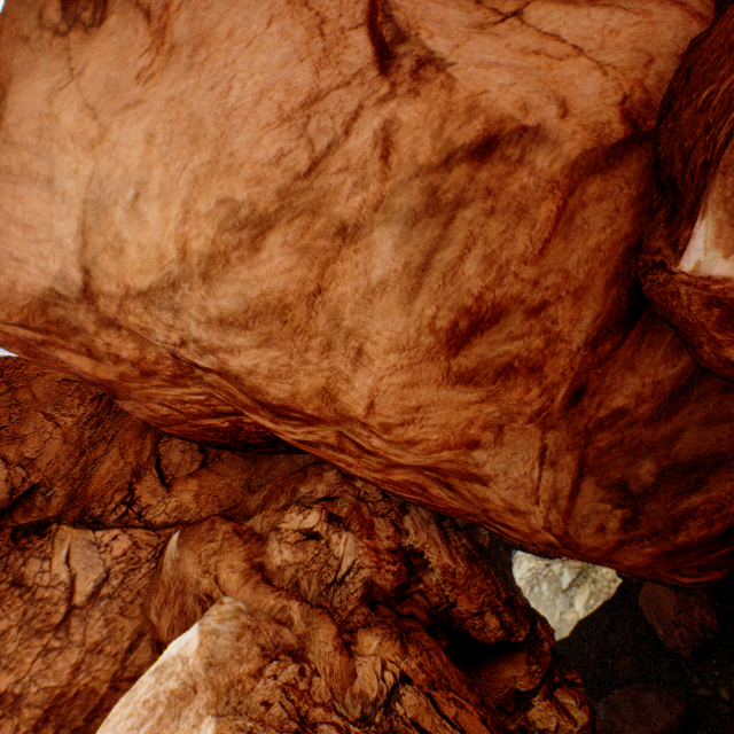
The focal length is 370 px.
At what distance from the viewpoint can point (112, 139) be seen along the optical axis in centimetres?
653

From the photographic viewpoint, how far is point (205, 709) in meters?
7.99

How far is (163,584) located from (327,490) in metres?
6.06

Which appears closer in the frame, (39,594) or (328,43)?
(328,43)

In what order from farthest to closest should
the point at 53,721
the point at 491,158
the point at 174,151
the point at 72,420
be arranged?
the point at 72,420
the point at 53,721
the point at 174,151
the point at 491,158

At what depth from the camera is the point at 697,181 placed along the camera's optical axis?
495 cm

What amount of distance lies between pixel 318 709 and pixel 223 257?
32.1ft

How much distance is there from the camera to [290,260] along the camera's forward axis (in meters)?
6.14

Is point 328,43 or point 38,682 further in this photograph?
point 38,682

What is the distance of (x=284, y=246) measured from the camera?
604cm

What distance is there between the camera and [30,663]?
432 inches

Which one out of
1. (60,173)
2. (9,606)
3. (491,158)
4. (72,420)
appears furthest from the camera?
(72,420)

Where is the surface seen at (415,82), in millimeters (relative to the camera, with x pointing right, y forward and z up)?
(805, 6062, 4708)

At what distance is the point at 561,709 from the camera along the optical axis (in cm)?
1116

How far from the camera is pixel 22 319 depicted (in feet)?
28.7

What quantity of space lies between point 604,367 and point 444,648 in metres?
10.1

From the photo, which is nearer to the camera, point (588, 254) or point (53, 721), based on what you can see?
point (588, 254)

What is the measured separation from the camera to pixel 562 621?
27.8 metres

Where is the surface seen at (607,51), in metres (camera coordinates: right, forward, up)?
(4.01, 6.12, 5.27)

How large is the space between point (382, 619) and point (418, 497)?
375 cm

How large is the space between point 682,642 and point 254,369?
26.7 meters

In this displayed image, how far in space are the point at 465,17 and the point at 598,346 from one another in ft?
21.5

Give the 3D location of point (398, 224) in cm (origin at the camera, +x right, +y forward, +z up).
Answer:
(53, 618, 241)
